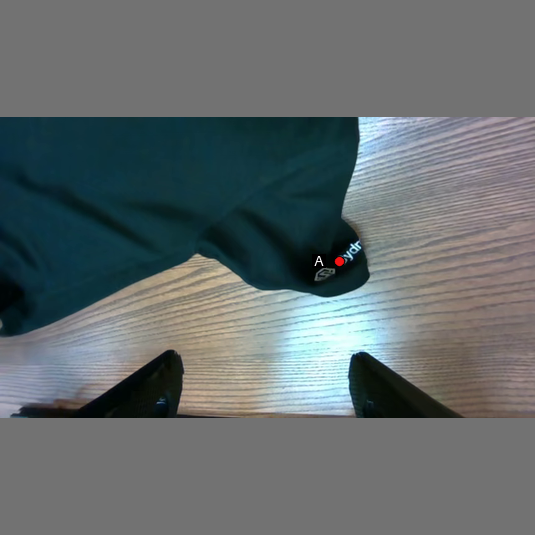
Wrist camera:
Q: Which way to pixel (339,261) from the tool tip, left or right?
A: Right
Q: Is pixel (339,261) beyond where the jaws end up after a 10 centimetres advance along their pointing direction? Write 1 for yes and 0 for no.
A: 1
